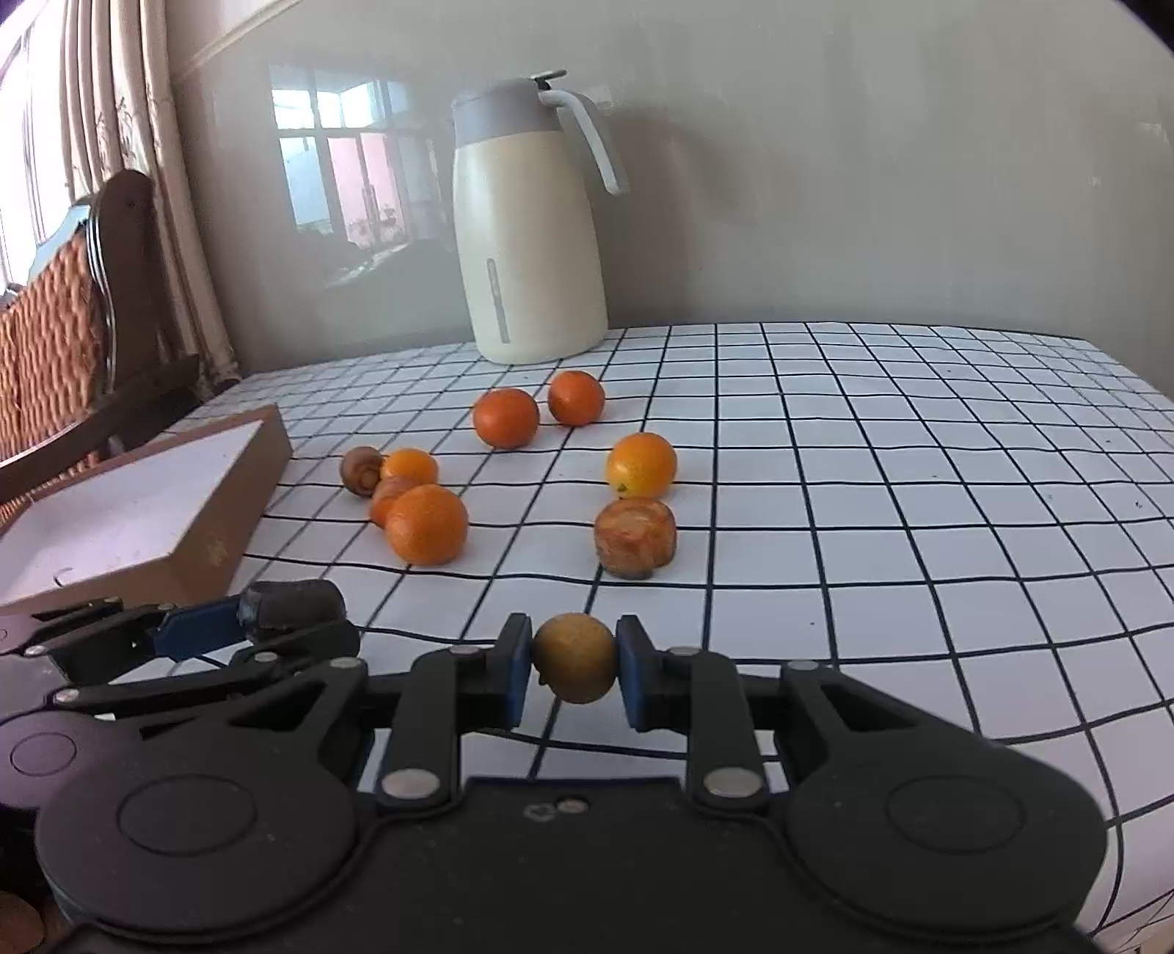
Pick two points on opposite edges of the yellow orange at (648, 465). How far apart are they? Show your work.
Physical span: about 3.5 cm
Endpoints: (605, 464), (677, 467)
Span in pixels = sqrt((677 - 605)^2 + (467 - 464)^2) = 72 px
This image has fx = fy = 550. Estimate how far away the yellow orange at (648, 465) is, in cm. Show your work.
Depth = focal length * physical span / span in pixels = 550 * 3.5 / 72 = 26.7 cm
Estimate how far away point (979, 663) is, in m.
0.149
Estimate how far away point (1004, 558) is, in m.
0.187
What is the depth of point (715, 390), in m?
0.384
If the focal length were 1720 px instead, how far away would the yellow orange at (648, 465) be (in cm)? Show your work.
Depth = focal length * physical span / span in pixels = 1720 * 3.5 / 72 = 83.6 cm
